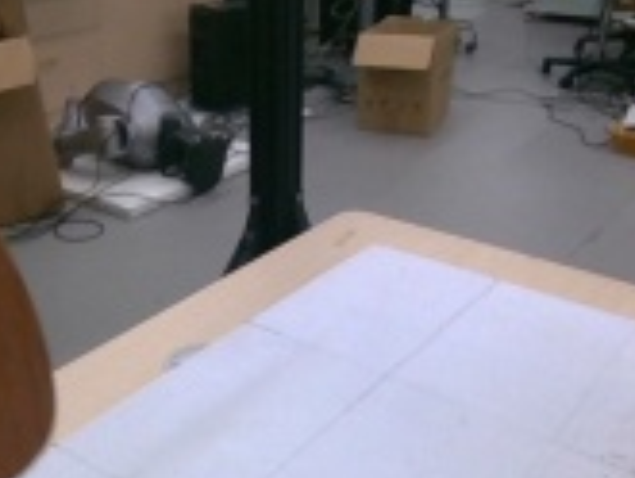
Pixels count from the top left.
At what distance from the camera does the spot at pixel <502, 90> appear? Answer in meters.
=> Looking through the camera, the spot at pixel <502, 90> is about 3.98m away.
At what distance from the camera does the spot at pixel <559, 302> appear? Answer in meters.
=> Looking through the camera, the spot at pixel <559, 302> is about 0.73m away.
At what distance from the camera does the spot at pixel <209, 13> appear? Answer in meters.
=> Looking through the camera, the spot at pixel <209, 13> is about 3.35m away.
